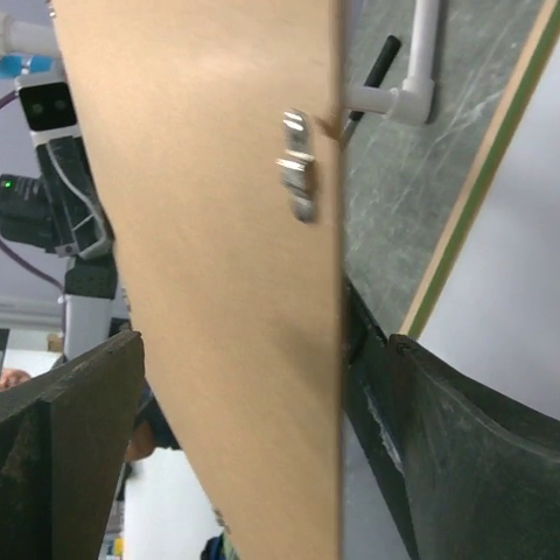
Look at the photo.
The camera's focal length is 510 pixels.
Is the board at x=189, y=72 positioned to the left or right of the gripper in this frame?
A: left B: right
A
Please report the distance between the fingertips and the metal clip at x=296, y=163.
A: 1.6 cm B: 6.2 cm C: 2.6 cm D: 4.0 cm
B
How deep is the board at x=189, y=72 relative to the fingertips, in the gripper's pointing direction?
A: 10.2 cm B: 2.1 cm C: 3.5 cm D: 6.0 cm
D
